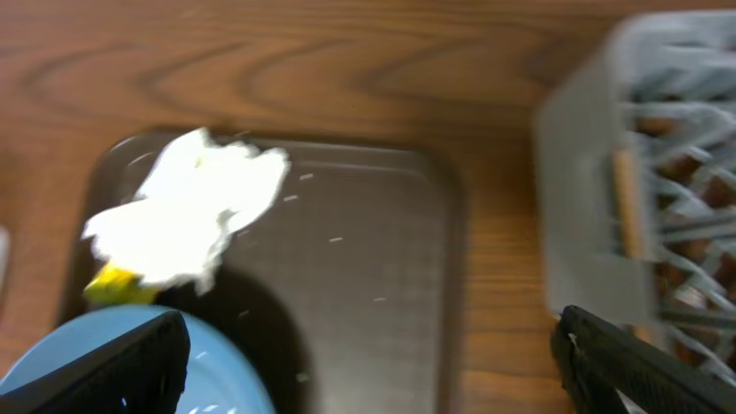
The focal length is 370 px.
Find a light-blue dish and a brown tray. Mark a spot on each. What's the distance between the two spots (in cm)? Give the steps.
Light-blue dish: at (225, 390), depth ≈ 26.8 cm
Brown tray: at (334, 300), depth ≈ 28.0 cm
Offset in the image plane ≈ 10.0 cm
Depth offset = 28.0 - 26.8 = 1.2 cm
Total distance = √(offset in the image plane² + depth offset²) = √(10.0² + 1.2²) = 10.1 cm
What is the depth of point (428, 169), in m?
0.292
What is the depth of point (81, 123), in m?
0.329
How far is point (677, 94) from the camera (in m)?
0.271
